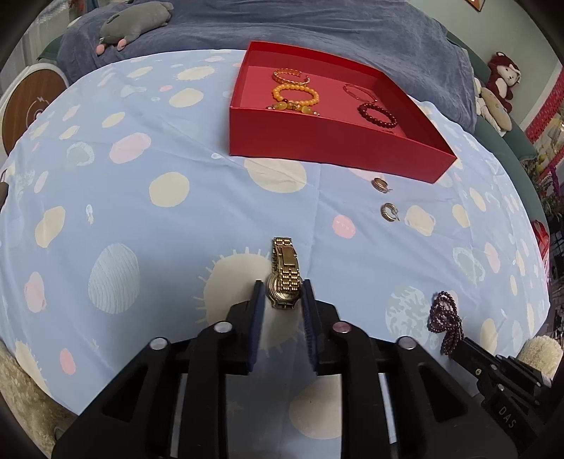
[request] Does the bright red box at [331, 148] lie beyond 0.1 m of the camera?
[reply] yep
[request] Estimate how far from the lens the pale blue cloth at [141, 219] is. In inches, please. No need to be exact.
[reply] 5 in
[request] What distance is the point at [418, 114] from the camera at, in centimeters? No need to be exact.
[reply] 23 cm
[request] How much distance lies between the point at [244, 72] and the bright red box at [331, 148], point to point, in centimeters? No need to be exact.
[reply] 17 cm
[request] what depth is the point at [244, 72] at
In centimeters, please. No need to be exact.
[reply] 22 cm
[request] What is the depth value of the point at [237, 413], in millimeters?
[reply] 89 mm
